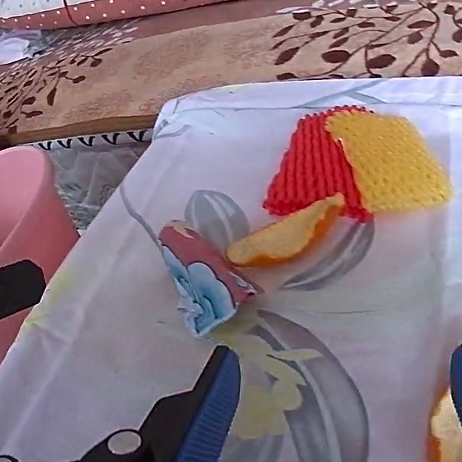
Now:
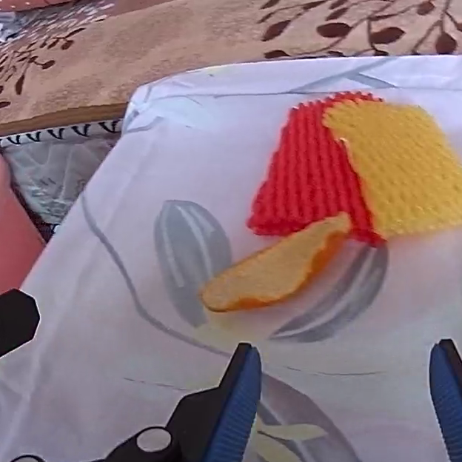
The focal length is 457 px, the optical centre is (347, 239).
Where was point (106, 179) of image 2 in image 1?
[141, 174]
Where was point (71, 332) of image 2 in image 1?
[112, 290]
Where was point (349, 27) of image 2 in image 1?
[348, 54]
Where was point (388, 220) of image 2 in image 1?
[373, 198]
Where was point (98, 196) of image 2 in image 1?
[135, 187]
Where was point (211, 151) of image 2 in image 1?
[232, 153]
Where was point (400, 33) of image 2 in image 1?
[392, 59]
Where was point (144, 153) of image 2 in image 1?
[174, 154]
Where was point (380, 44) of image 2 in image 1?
[374, 68]
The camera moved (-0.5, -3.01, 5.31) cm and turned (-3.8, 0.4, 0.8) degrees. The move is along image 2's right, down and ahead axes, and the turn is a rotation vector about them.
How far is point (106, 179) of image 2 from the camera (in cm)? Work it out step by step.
In image 1: (141, 174)
Lens distortion: too large to triangulate
Depth ≈ 26.3 cm
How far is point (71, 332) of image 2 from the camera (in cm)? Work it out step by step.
In image 1: (112, 290)
Lens distortion: too large to triangulate
Depth ≈ 19.2 cm
